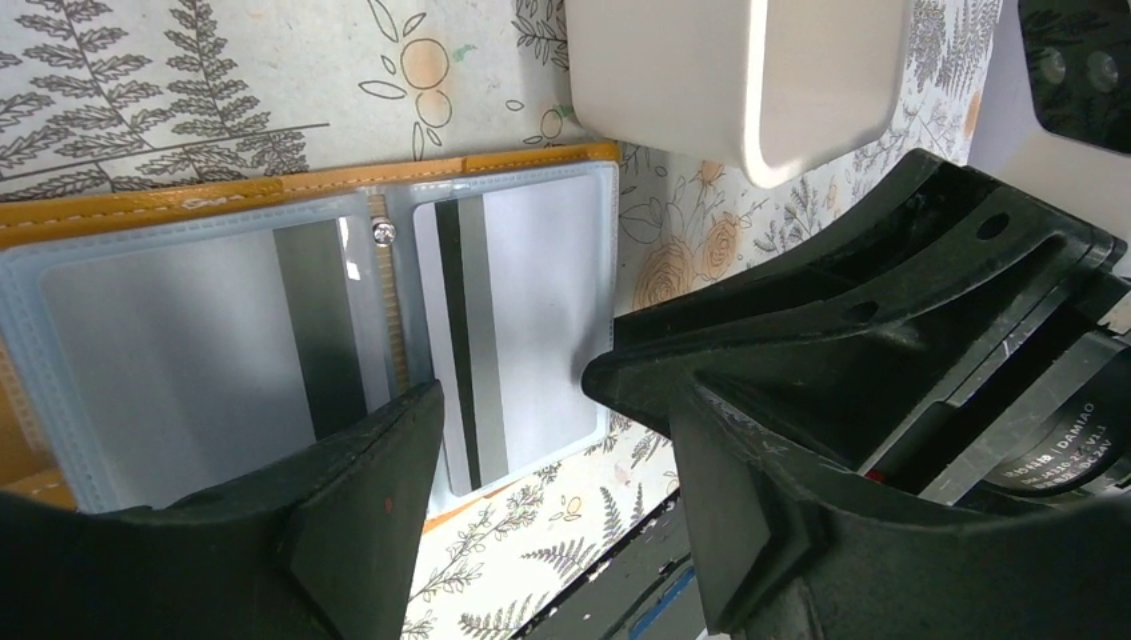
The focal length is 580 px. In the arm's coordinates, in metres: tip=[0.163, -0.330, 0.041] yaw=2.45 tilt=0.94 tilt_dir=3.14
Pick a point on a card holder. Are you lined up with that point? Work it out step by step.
Card holder: at (198, 354)
Going straight down, the gripper lands at: (508, 375)
Gap right in the image ≈ -0.073 m
Gap up in the image ≈ 0.027 m
Image right, in the arm's axes = (cos(yaw), sin(yaw)) = (cos(2.45), sin(2.45)) = (-0.770, 0.638)
Image up, in the arm's axes = (-sin(yaw), cos(yaw)) = (-0.638, -0.770)
Move = gap right * image right + gap up * image up = -0.073 * (-0.770, 0.638) + 0.027 * (-0.638, -0.770) = (0.039, -0.067) m
Target = tip + move = (0.163, -0.330) + (0.039, -0.067) = (0.202, -0.397) m
Distance to move = sqrt(0.039^2 + (-0.067)^2) = 0.078 m
Lined up (within 0.02 m)? 0.078 >= 0.02, so no
